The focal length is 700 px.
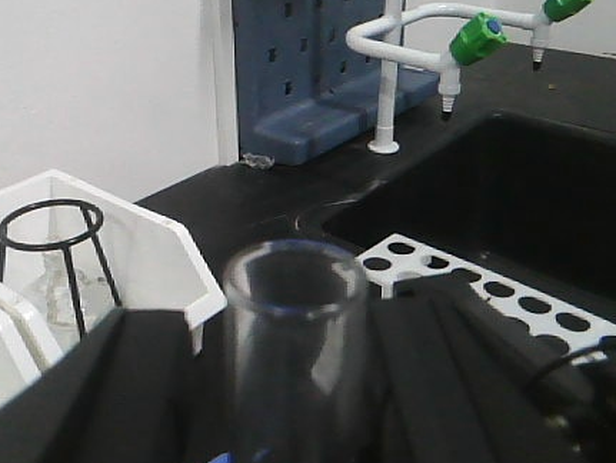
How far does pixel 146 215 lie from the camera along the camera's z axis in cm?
61.5

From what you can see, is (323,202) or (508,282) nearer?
(508,282)

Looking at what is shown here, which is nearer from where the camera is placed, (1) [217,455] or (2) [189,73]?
(1) [217,455]

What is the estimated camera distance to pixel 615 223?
1092mm

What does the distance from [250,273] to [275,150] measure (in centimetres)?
84.4

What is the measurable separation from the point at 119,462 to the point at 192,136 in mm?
861

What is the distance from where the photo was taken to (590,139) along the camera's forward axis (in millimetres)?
1075

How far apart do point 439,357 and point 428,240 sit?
99.1cm

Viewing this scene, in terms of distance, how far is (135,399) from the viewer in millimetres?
99

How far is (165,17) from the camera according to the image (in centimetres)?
82.0

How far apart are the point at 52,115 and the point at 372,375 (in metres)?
0.712

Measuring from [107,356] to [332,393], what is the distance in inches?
1.34

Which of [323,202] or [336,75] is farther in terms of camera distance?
[336,75]

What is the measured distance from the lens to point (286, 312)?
0.337 ft

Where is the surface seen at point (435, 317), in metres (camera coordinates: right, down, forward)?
(0.022, 0.015, 0.122)

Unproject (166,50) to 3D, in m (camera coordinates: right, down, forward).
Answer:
(-0.172, -0.220, 0.839)

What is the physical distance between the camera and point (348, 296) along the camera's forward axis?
0.106 m

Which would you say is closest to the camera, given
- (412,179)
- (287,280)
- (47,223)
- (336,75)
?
(287,280)

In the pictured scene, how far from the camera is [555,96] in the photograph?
1235mm

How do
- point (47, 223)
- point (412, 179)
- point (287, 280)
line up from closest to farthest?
1. point (287, 280)
2. point (47, 223)
3. point (412, 179)

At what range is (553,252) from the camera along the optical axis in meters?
1.168

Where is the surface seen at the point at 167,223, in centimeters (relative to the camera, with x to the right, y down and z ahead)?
(-12.0, -0.6, 60.2)
